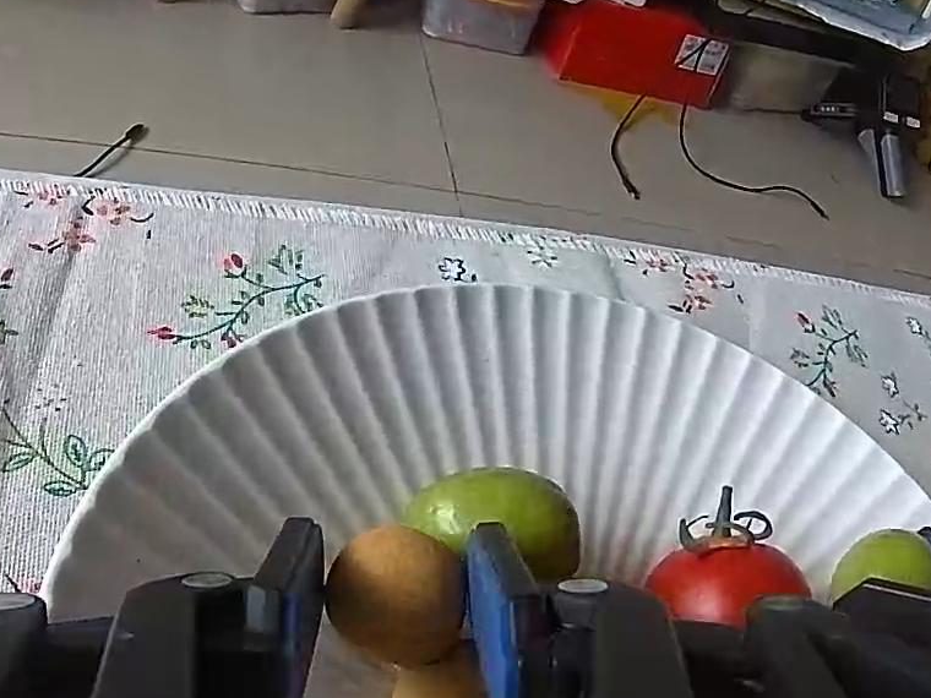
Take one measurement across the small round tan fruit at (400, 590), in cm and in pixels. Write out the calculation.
Actual span ≈ 2.2 cm
Edge pixels: (370, 652), (428, 536)
Apparent span = √((428 − 370)² + (652 − 536)²) = 130 px
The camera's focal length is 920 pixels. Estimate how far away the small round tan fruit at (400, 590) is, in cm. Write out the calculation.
Depth = focal length × actual span ÷ apparent span = 920 × 2.2 ÷ 130 = 15.6 cm
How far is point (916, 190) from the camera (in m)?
1.214
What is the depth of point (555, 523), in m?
0.172
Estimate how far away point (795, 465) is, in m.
0.209
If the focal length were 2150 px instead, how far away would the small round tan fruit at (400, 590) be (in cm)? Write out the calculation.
Depth = focal length × actual span ÷ apparent span = 2150 × 2.2 ÷ 130 = 36.4 cm
